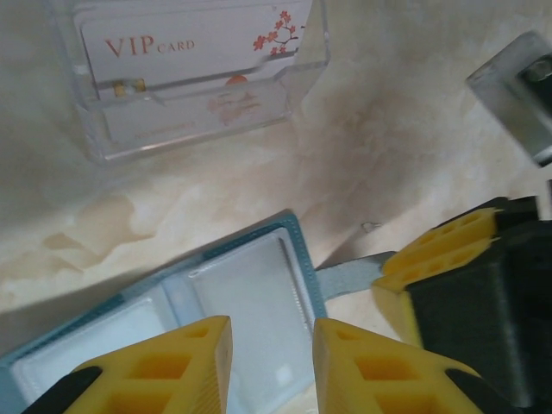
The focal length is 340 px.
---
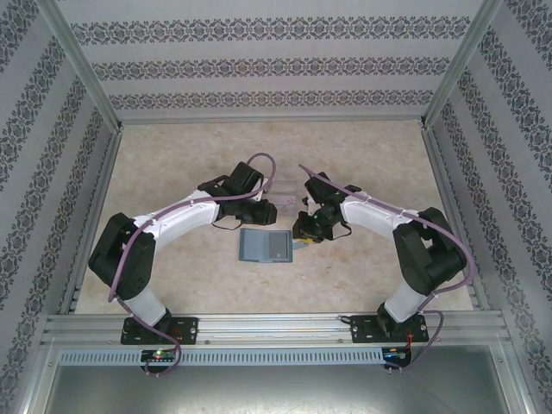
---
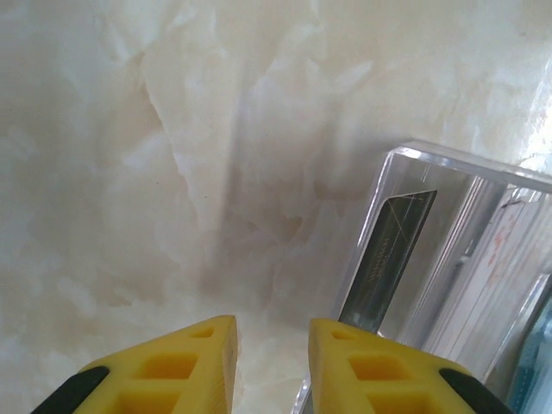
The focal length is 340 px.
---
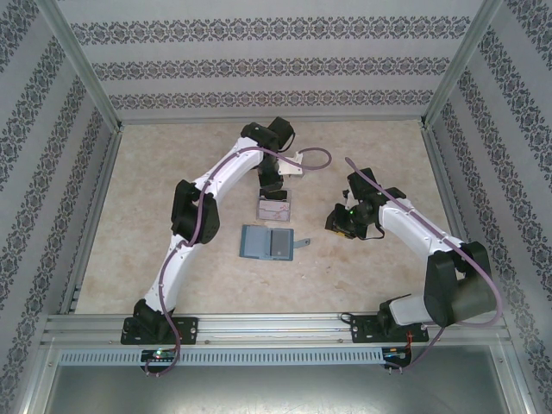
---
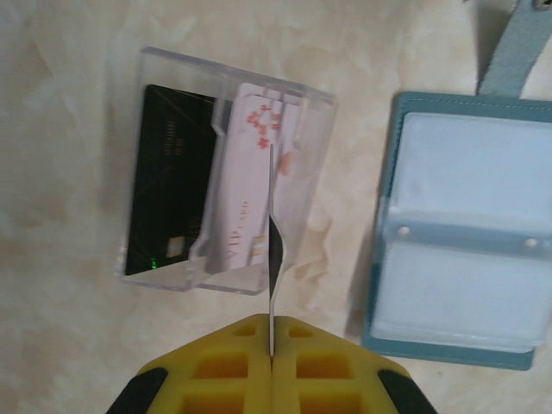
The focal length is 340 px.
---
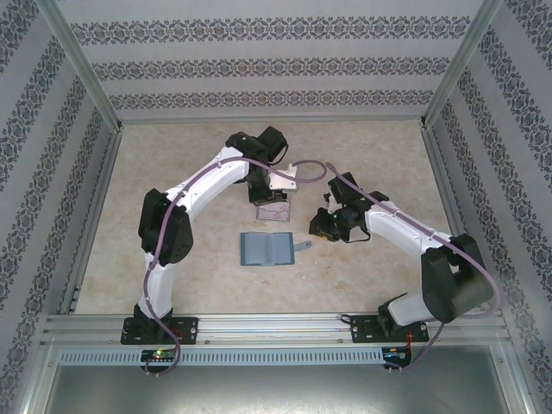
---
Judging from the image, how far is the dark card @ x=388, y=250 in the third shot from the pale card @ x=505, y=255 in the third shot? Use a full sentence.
A string stretched from the dark card @ x=388, y=250 in the third shot to the pale card @ x=505, y=255 in the third shot would measure 5.0cm.
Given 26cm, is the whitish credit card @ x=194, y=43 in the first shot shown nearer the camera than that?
Yes
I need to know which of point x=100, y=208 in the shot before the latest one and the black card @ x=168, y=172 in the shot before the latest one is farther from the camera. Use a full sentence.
Of point x=100, y=208 in the shot before the latest one and the black card @ x=168, y=172 in the shot before the latest one, the more distant from the viewpoint is point x=100, y=208 in the shot before the latest one.
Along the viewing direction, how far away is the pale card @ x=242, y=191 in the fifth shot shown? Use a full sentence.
The distance from the camera to the pale card @ x=242, y=191 in the fifth shot shown comes out to 16.1cm.
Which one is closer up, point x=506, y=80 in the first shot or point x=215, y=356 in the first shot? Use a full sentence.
Out of point x=506, y=80 in the first shot and point x=215, y=356 in the first shot, closest to the camera is point x=215, y=356 in the first shot.
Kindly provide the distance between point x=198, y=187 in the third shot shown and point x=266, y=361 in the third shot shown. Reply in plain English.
Straight-line distance, point x=198, y=187 in the third shot shown to point x=266, y=361 in the third shot shown: 9.9cm.
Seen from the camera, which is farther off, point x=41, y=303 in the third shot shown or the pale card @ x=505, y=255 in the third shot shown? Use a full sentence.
Of point x=41, y=303 in the third shot shown and the pale card @ x=505, y=255 in the third shot shown, the camera is farther from point x=41, y=303 in the third shot shown.
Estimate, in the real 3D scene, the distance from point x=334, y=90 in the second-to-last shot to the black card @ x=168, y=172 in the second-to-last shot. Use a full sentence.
Point x=334, y=90 in the second-to-last shot and the black card @ x=168, y=172 in the second-to-last shot are 9.9cm apart.
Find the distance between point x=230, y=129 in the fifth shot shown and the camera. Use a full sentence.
The estimated depth of point x=230, y=129 in the fifth shot shown from the camera is 14.4cm.
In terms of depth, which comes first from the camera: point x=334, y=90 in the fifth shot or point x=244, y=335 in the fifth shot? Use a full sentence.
Measured from the camera, the closer of point x=334, y=90 in the fifth shot and point x=244, y=335 in the fifth shot is point x=244, y=335 in the fifth shot.
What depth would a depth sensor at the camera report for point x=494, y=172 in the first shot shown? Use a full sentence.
The picture puts point x=494, y=172 in the first shot shown at a depth of 28.6cm.
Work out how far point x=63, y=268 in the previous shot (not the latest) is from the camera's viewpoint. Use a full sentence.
The z-distance from the camera to point x=63, y=268 in the previous shot (not the latest) is 23.0cm.
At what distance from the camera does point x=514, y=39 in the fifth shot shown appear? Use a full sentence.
In camera coordinates, point x=514, y=39 in the fifth shot shown has a depth of 16.0cm.
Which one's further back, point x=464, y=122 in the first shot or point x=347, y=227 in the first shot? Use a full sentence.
Of the pair point x=464, y=122 in the first shot and point x=347, y=227 in the first shot, the one farther out is point x=464, y=122 in the first shot.
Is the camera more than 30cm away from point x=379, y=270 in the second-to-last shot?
No
